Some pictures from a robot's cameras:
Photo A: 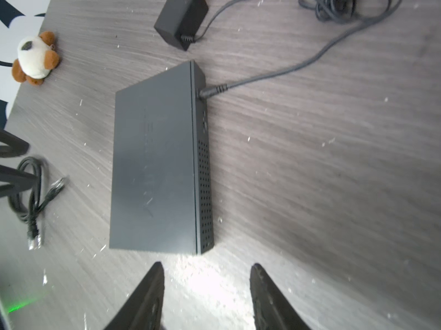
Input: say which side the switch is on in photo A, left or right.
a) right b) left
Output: b) left
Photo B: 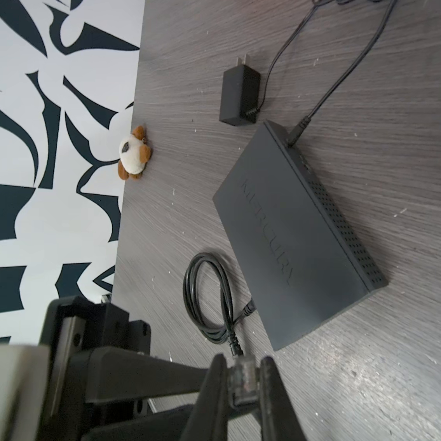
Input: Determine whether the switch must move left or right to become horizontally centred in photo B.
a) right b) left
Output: b) left
